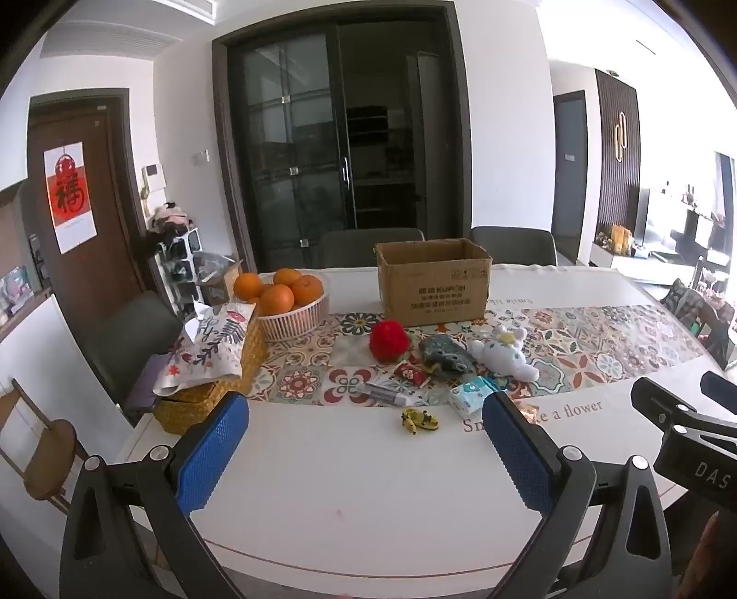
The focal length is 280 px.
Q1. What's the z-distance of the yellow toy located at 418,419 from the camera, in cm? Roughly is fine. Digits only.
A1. 39

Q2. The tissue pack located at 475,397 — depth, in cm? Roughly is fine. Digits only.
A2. 40

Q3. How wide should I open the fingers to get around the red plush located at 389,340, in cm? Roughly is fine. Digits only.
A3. 7

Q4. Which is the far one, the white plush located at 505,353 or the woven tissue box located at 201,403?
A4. white plush

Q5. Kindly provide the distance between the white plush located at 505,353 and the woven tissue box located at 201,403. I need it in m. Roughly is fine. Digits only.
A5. 0.49

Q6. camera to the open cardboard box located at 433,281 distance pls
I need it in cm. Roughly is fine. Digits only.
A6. 56

